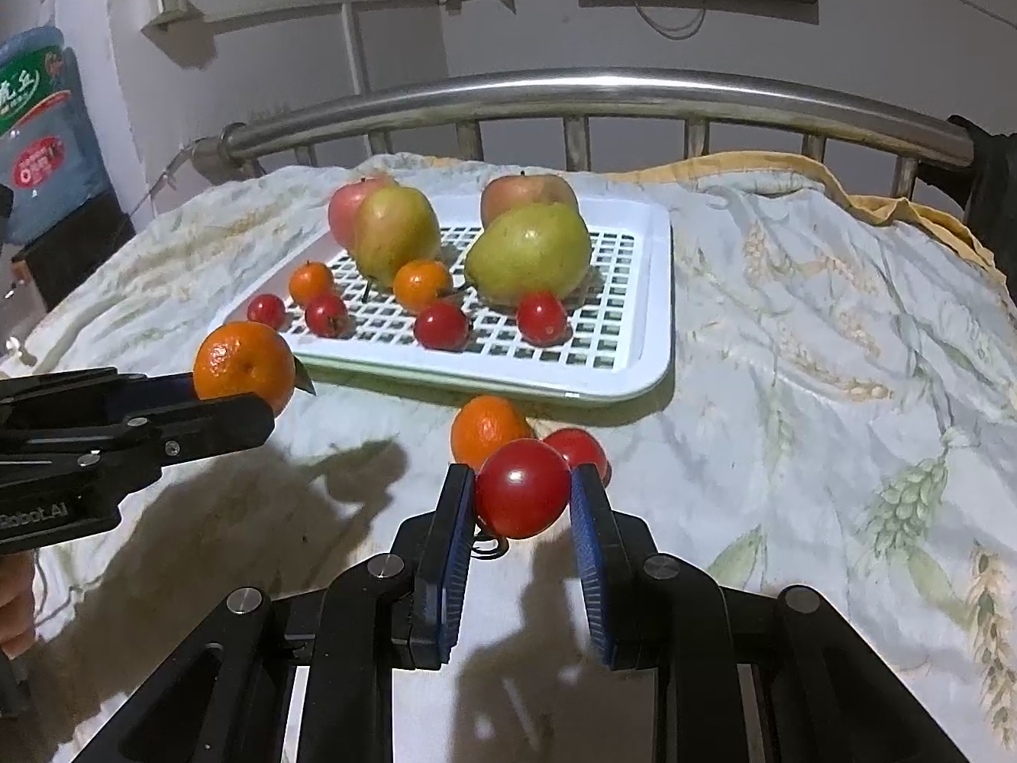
In the camera image, is the red tomato at pixel x=522, y=486 up or down from the cherry tomato at pixel x=540, y=313?
down
To get to the red tomato at pixel x=522, y=486, which way along the depth axis does the cherry tomato at pixel x=540, y=313 move, closer to the camera or farther from it?
closer
Is the gripper opening of 60 millimetres wide enough to fit around the cherry tomato at pixel x=540, y=313? Yes or no?
yes
